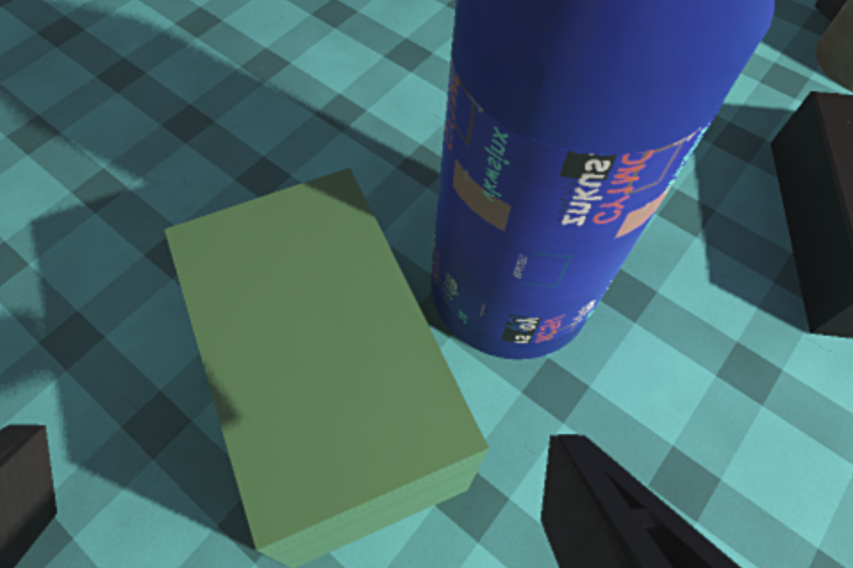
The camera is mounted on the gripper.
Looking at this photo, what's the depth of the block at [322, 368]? 157 mm
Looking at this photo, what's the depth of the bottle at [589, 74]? 105 mm
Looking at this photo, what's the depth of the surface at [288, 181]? 255 mm
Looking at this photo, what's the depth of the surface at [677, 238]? 239 mm
